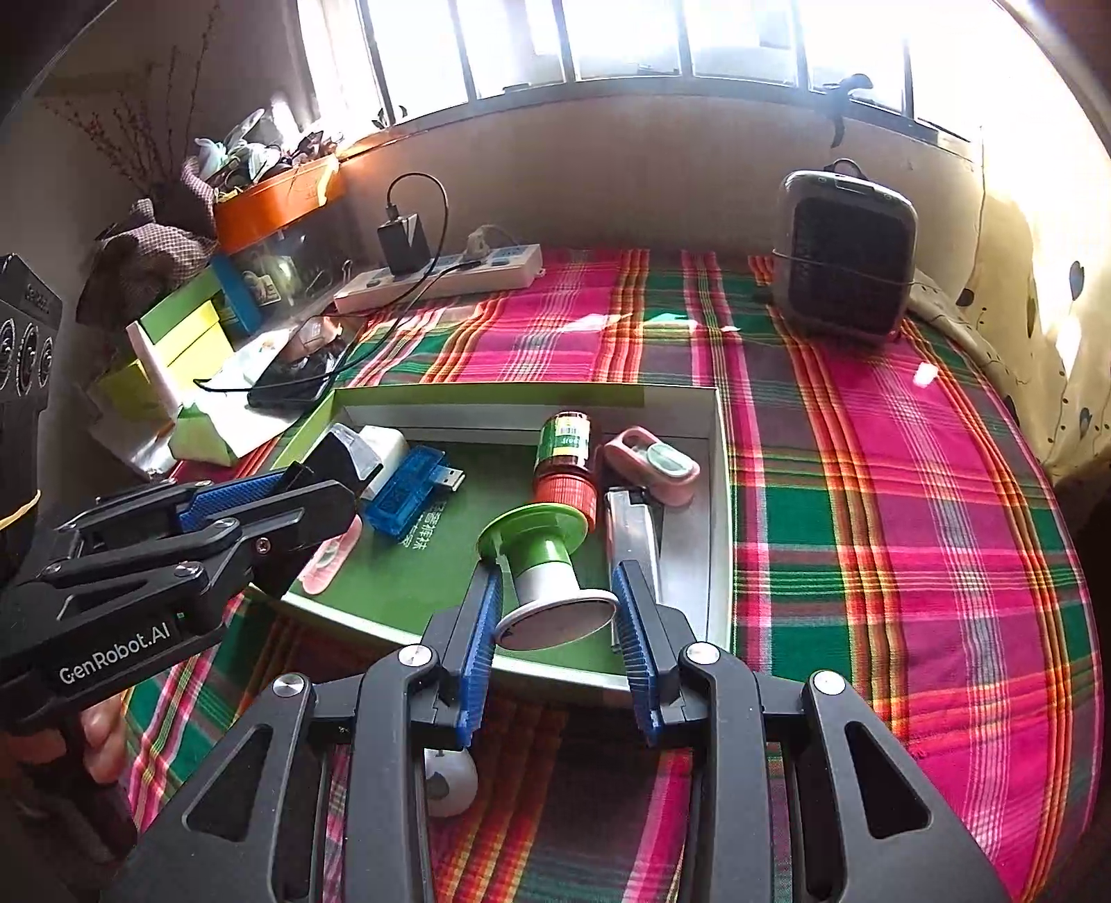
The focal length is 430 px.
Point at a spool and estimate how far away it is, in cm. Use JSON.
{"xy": [538, 537], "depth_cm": 11.8}
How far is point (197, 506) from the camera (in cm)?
11.2
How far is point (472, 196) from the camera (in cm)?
49.4
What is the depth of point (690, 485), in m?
0.19
